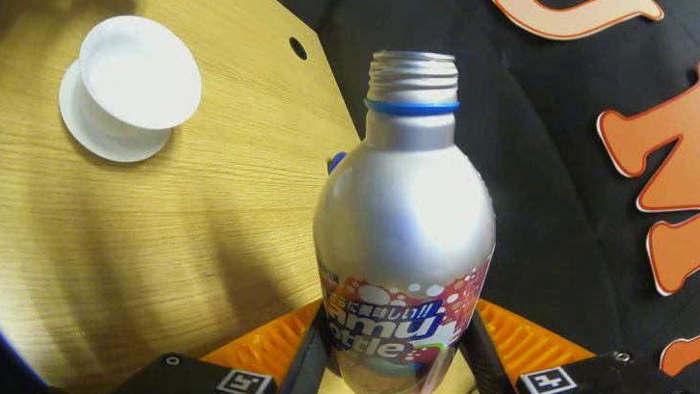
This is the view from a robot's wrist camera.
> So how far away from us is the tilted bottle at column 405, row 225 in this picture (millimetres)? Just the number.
83
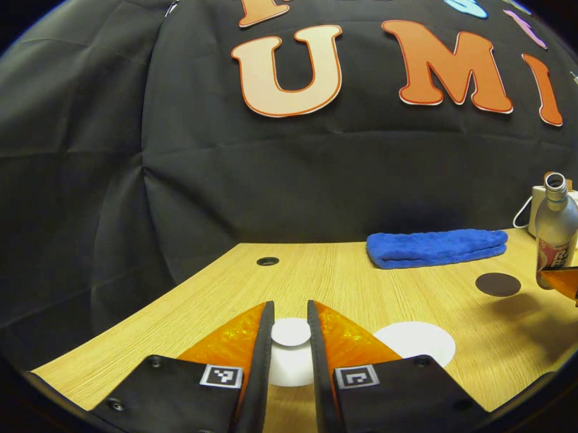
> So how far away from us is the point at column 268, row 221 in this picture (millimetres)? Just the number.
668
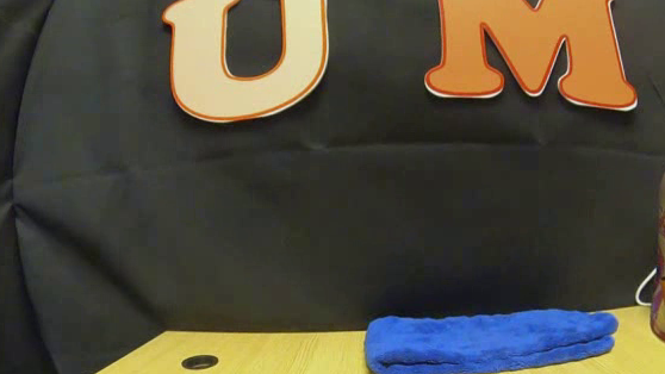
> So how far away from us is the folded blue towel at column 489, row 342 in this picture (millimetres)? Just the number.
427
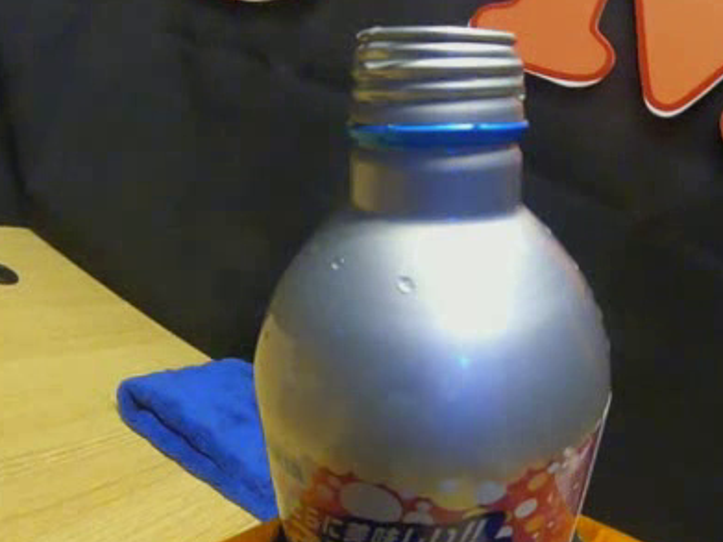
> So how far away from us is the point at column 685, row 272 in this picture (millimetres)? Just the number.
389
